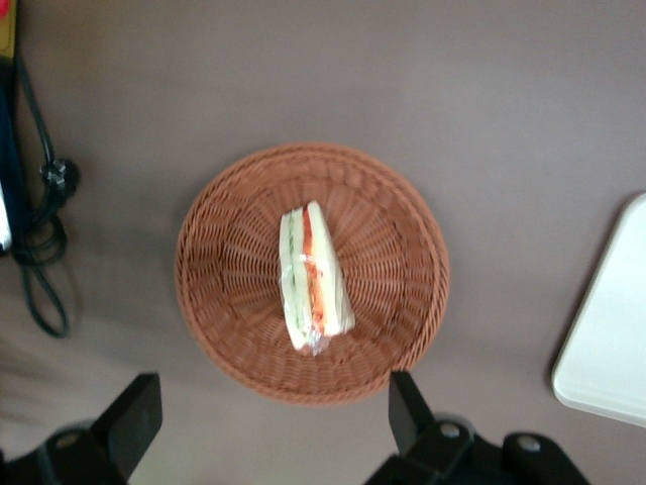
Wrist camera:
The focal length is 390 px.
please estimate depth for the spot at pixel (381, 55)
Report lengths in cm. 41.3 centimetres
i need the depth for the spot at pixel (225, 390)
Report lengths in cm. 51.4 centimetres
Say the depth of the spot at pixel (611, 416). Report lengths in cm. 48.5 centimetres
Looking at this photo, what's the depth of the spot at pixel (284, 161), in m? 0.396 metres
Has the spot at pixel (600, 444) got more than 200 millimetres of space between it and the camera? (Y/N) Y
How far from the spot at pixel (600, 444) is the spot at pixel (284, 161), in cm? 52.4 centimetres
